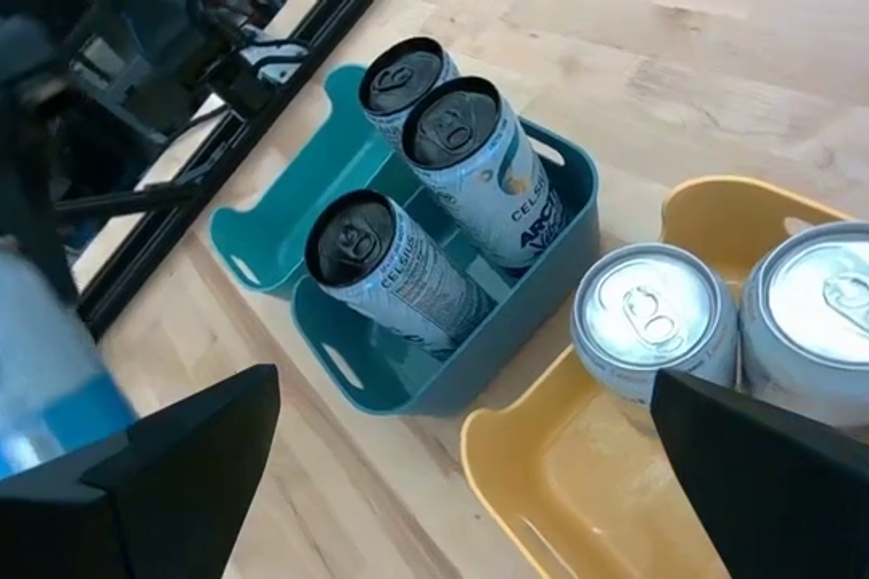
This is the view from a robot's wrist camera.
Operator: If the silver-and-blue soda can at <469, 151> were nudged slightly leftward in the image, would it get farther sideways from the silver soda can at <654, 306>?
Robot: yes
Operator: If you swept your gaze across the photo from one side edge to the other, which edge, right or left, should you start from to reach the silver soda can at <654, 306> as early as possible?
Robot: right
Operator: Which side edge, right or left, would the yellow tray at <572, 480> leave the frame through if it took the shortest horizontal path out?
Robot: right
